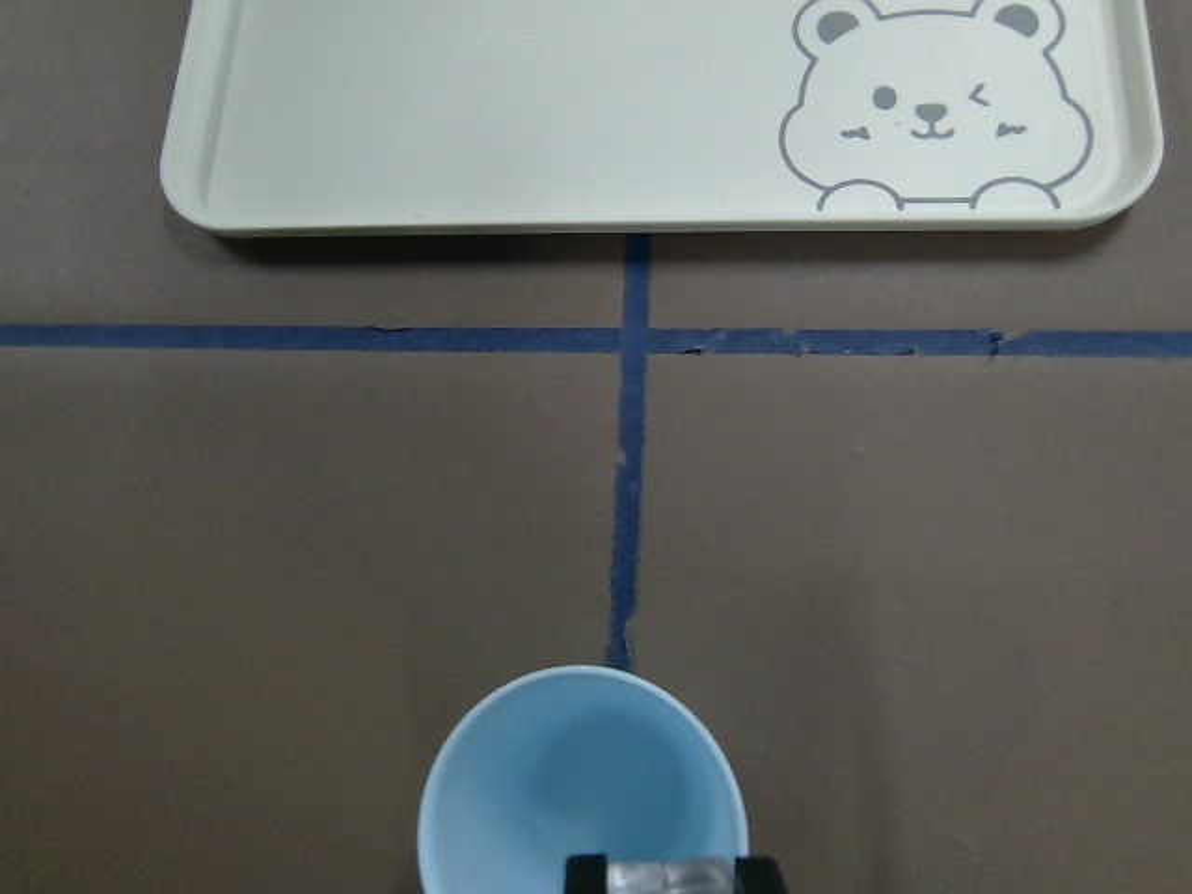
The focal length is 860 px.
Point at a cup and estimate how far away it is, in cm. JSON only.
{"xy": [572, 762], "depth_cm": 26.6}
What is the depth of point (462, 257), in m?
0.335
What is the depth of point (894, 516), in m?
0.291
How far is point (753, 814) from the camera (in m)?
0.273
